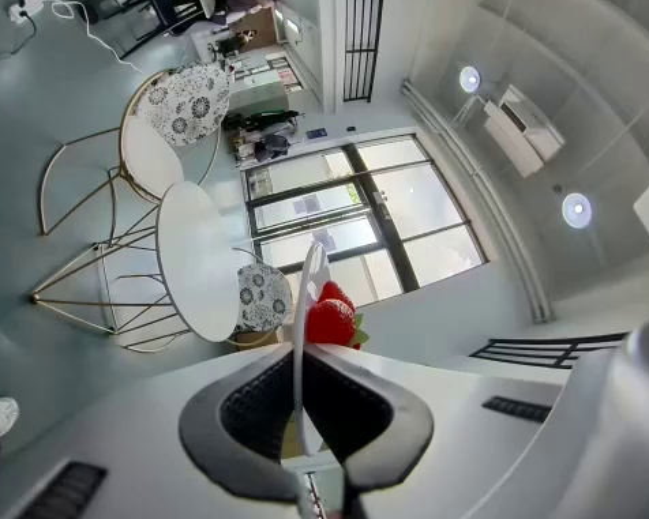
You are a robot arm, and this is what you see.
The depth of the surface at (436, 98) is 387 centimetres.
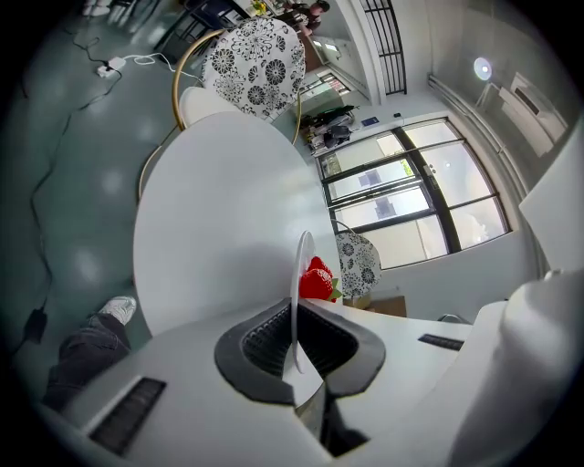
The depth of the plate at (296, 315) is 9 centimetres.
